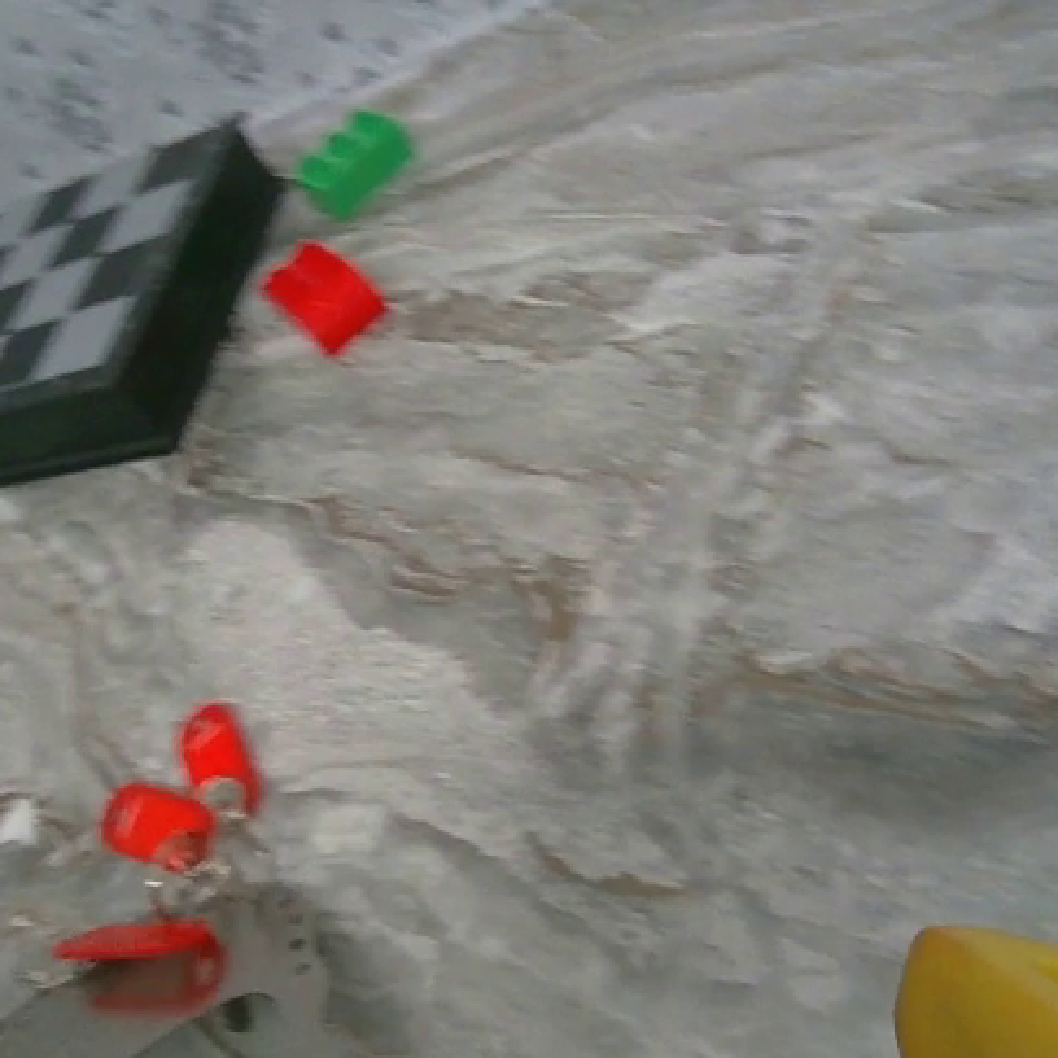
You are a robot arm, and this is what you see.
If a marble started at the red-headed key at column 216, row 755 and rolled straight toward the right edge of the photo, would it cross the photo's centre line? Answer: yes
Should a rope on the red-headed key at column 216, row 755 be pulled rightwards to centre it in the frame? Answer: yes
